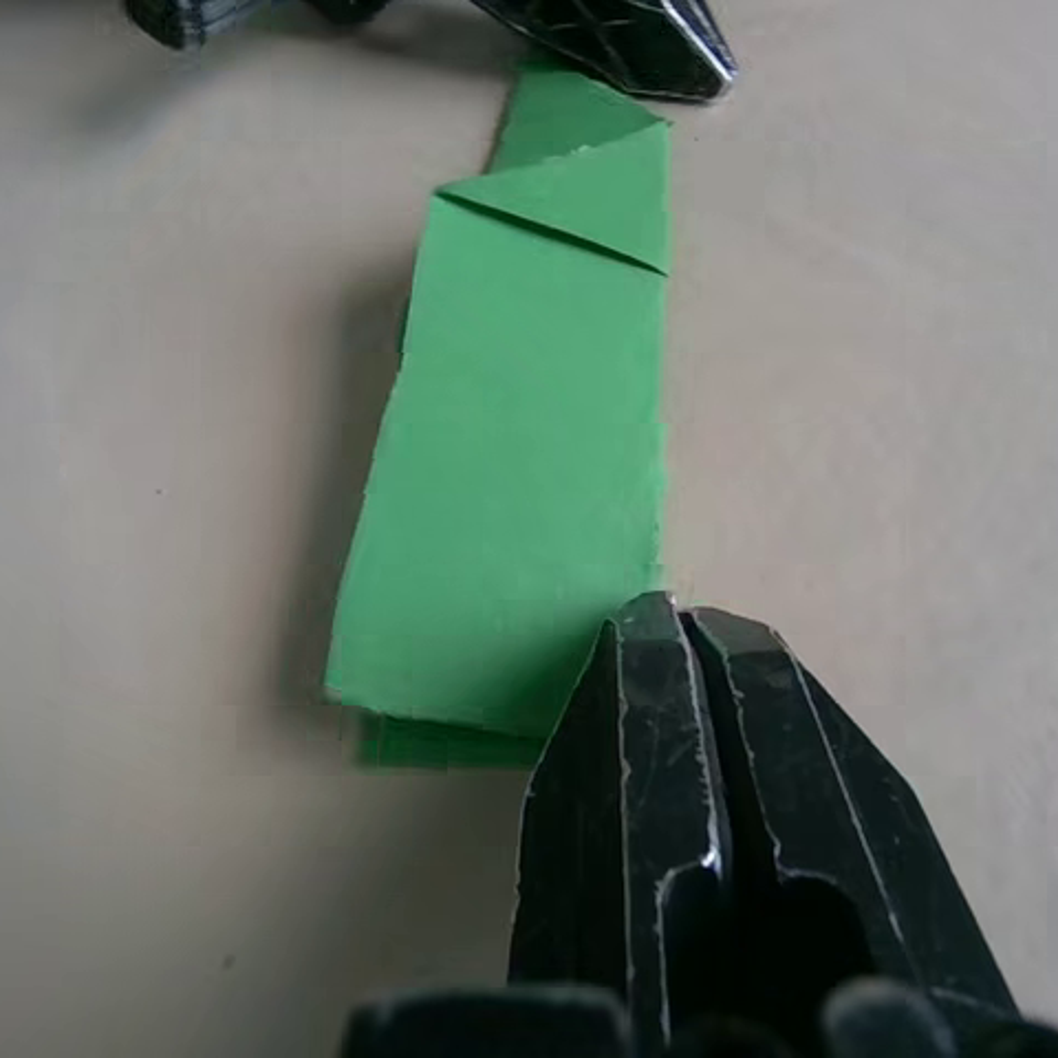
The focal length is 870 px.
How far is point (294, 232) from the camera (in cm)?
15.9
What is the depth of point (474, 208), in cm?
12.9
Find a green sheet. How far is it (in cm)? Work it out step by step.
Pixel: (514, 497)
Opposite edges: (392, 399), (662, 462)
Span in pixels = √((662 - 392)² + (462 - 399)²) = 277 px
True span ≈ 3.6 cm
Depth = focal length × true span / span in pixels = 870 × 3.6 / 277 = 11.3 cm
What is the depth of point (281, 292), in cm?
15.0
